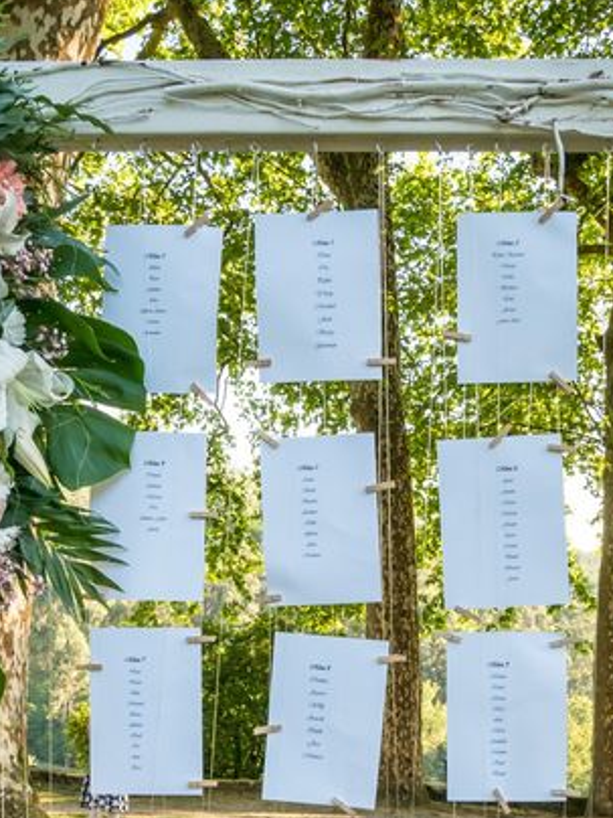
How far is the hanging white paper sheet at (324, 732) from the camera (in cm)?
225.4
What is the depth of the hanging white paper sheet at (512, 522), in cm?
223.8
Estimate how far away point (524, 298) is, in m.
2.223
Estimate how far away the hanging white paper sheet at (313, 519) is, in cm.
224.8
